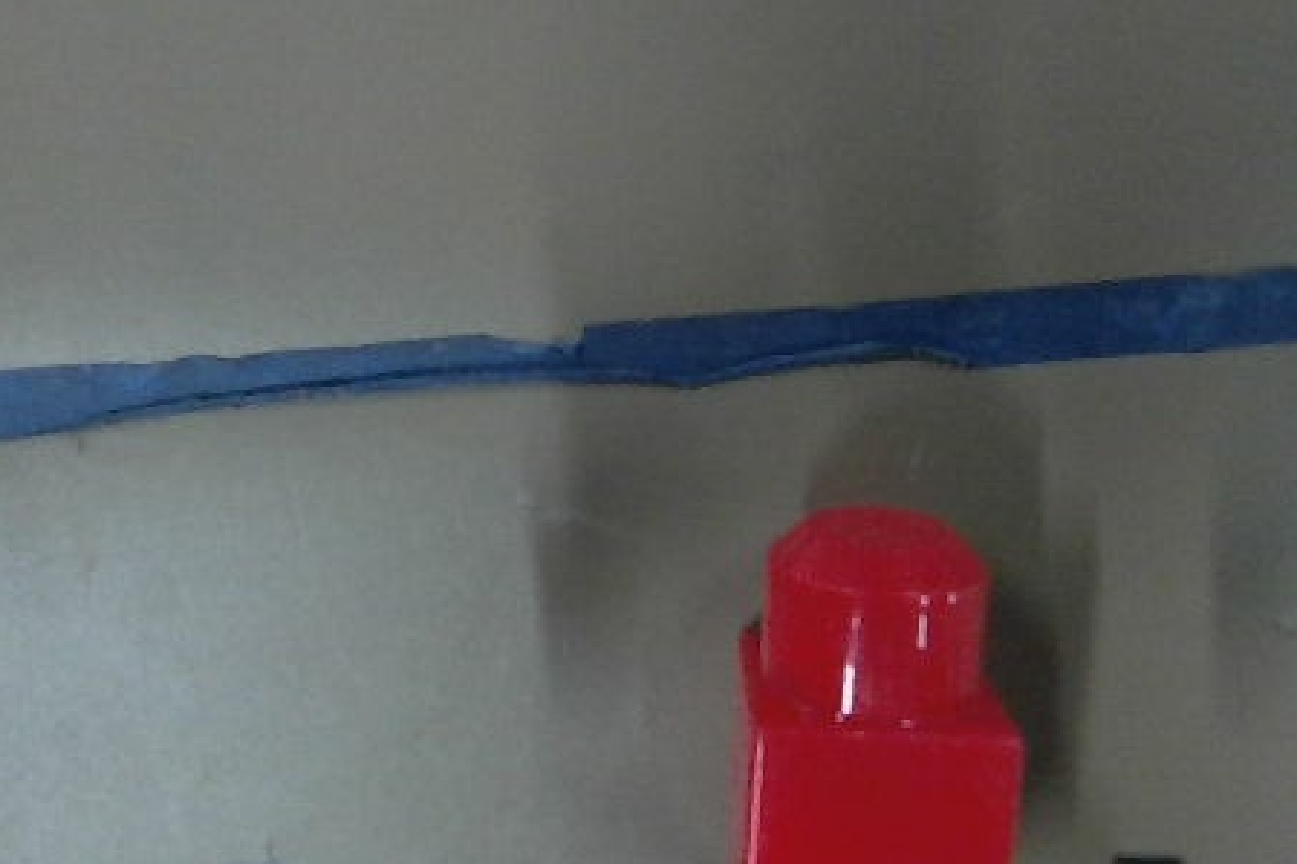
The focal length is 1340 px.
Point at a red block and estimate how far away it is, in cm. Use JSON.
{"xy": [885, 749], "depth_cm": 15.0}
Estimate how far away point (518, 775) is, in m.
0.185
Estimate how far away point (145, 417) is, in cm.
17.8
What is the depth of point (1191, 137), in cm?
16.7
